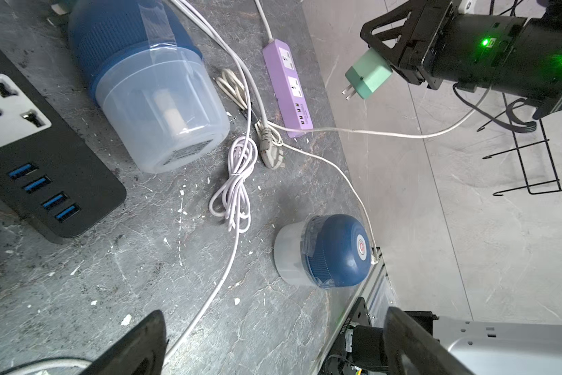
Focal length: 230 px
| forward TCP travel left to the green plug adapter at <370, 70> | 256 mm |
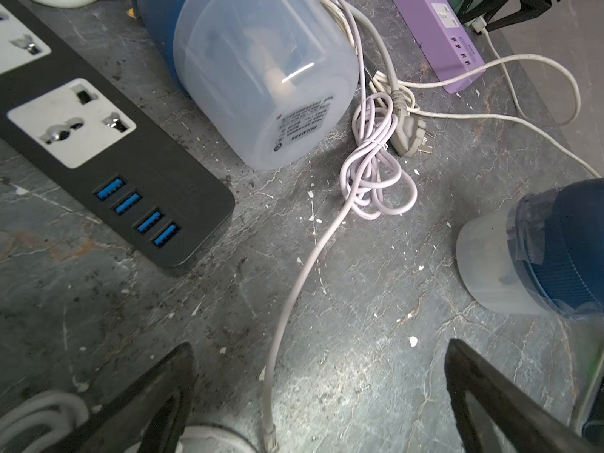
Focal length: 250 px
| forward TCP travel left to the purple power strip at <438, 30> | 298 mm |
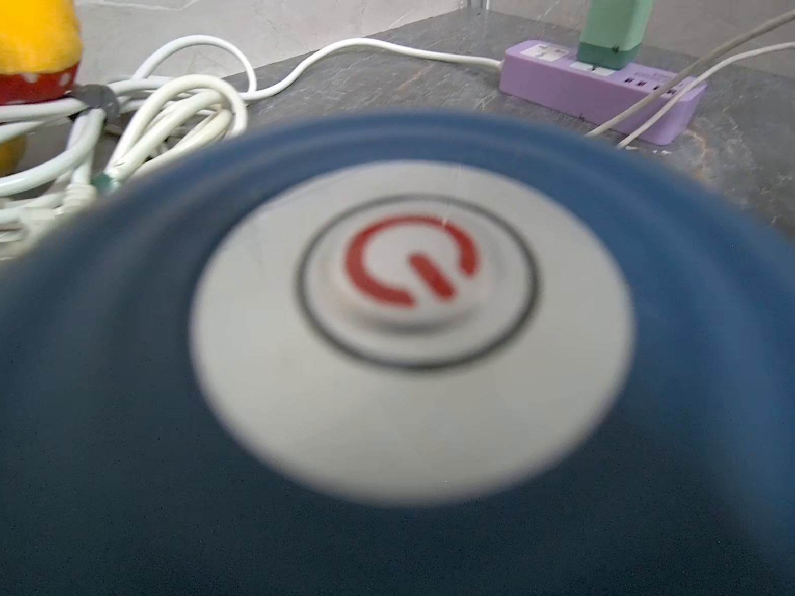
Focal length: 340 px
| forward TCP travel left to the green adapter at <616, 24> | 260 mm |
